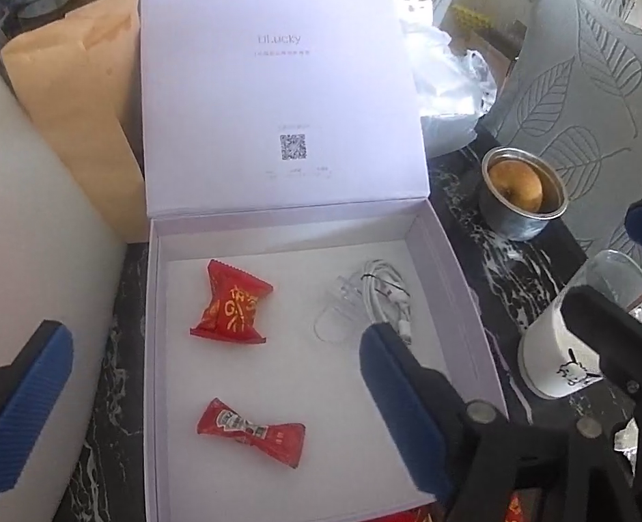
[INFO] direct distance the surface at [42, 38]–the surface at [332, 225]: 25.4cm.
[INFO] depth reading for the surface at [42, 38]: 17.8cm.
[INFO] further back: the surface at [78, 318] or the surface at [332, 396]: The surface at [332, 396].
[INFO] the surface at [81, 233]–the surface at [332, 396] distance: 21.9cm.
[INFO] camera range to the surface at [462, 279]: 30.0cm.
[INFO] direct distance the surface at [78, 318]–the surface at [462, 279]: 27.6cm.
